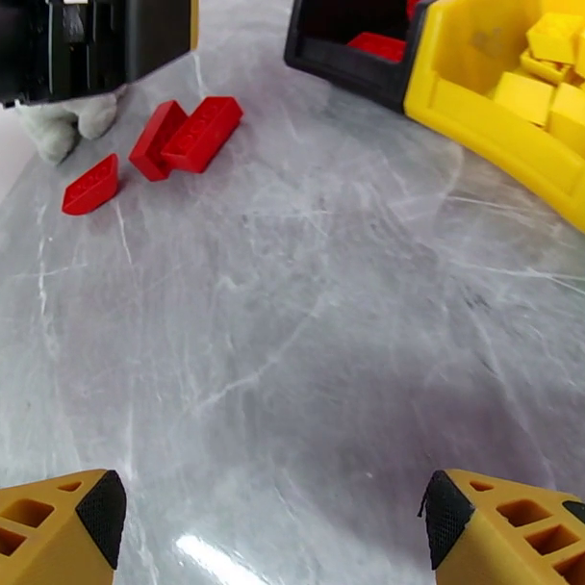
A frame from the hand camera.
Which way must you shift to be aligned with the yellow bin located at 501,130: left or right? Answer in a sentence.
The yellow bin located at 501,130 lies to the gripper's right.
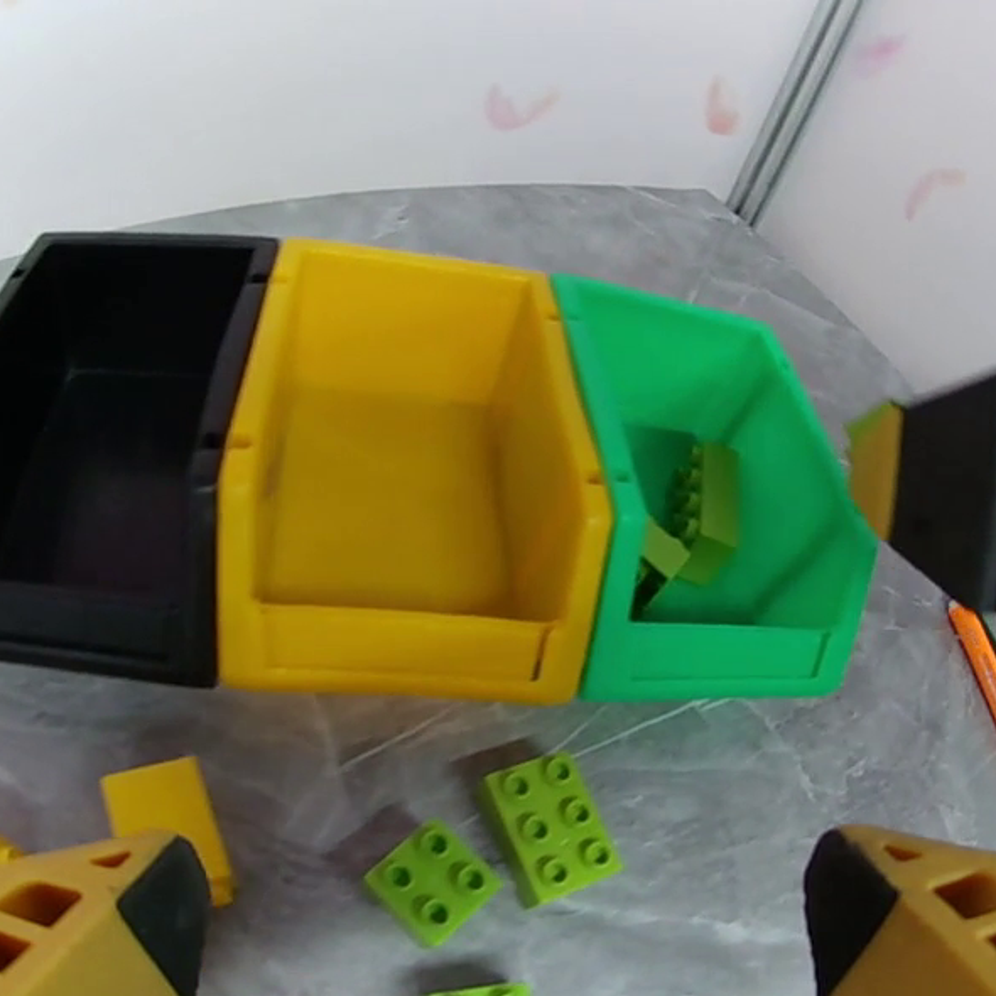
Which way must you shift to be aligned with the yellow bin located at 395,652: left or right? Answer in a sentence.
The yellow bin located at 395,652 lies to the gripper's left.
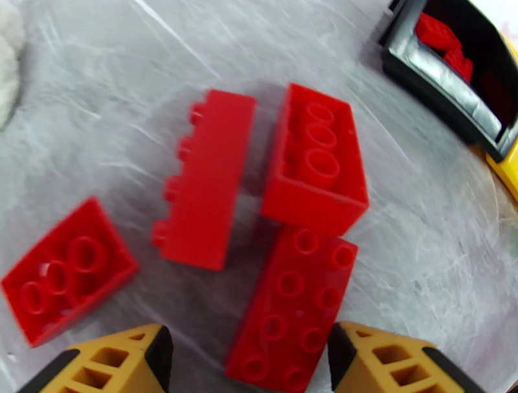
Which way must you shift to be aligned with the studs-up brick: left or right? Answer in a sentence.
The studs-up brick lies to the gripper's right.
